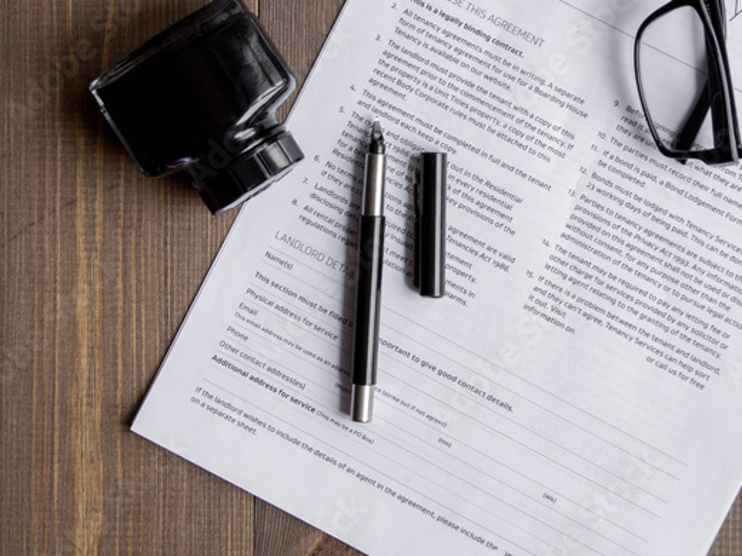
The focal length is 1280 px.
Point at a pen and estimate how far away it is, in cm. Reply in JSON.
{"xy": [368, 282], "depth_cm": 47.5}
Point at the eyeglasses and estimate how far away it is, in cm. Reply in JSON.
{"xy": [697, 0], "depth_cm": 47.1}
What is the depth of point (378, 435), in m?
0.48
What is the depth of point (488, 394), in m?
0.48
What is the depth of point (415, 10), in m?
0.48
